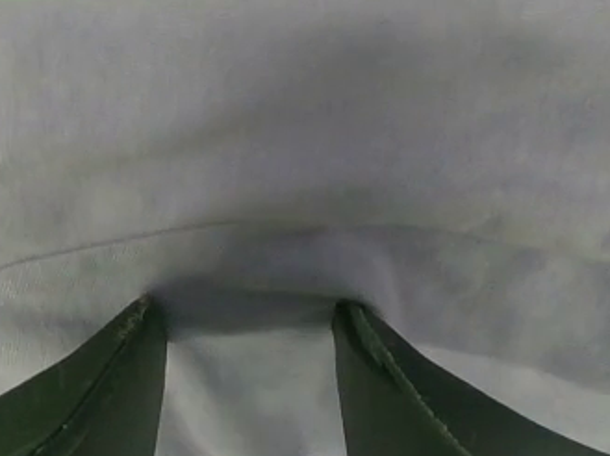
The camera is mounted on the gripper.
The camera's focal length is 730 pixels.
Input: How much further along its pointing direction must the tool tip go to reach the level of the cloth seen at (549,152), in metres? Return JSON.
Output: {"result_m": 0.008}
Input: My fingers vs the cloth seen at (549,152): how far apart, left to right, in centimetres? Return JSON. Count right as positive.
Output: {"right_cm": 5.2}
